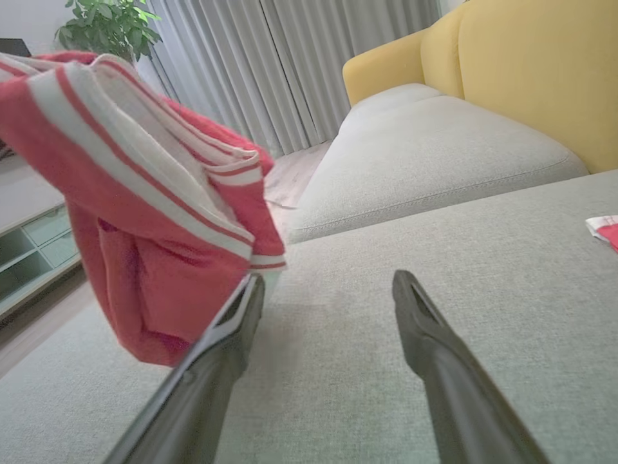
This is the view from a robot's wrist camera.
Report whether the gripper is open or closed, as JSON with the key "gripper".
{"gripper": "open"}
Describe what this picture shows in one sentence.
Two dark gripper fingers reach over a grey cushioned surface beside a red cloth with white stripes, with a yellow-backed sofa, grey curtains and a green plant behind.
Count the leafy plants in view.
One plant
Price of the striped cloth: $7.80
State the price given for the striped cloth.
$7.80
Figure out whether the spot at pixel column 235, row 51 or the spot @ column 156, row 212 is nearer the camera. Reply in plain English.
That would be the spot @ column 156, row 212.
